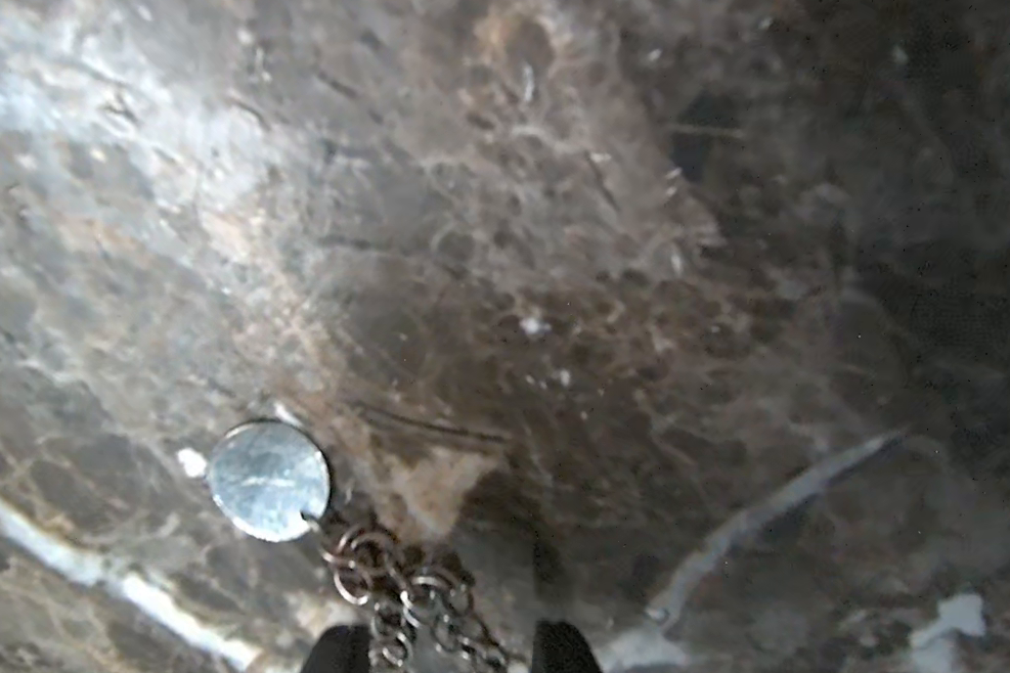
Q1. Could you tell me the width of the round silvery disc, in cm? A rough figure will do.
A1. ~2 centimeters

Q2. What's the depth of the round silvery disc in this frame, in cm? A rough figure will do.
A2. ~10 centimeters

